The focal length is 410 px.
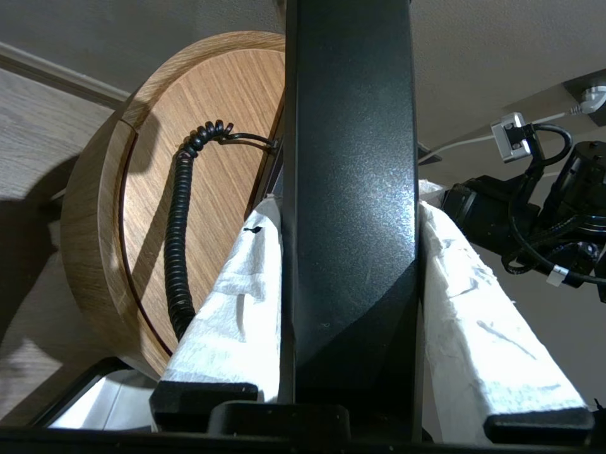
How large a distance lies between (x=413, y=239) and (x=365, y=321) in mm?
22

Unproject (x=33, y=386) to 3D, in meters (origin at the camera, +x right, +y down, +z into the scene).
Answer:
(-0.512, 0.304, 0.781)

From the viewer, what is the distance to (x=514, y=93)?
0.655 m

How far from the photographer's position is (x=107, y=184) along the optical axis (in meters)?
0.327

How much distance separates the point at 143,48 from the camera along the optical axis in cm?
69.2

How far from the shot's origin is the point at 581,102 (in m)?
0.662

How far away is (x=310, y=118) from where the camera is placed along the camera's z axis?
0.320 feet

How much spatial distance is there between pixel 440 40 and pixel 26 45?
2.205 feet

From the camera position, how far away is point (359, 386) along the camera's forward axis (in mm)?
89

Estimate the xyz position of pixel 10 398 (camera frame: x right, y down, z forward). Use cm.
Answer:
(-53.9, 31.7, 75.8)

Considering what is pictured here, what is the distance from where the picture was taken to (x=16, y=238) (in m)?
0.767

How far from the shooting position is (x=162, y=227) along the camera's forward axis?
1.176 ft

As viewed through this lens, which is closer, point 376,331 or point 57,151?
point 376,331

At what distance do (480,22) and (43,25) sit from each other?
64.7 centimetres

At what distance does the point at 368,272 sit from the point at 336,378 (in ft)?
0.080

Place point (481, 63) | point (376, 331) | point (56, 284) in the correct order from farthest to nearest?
1. point (56, 284)
2. point (481, 63)
3. point (376, 331)

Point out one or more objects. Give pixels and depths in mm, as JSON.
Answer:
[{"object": "handset", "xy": [350, 188], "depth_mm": 96}]

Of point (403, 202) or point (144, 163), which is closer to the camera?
point (403, 202)
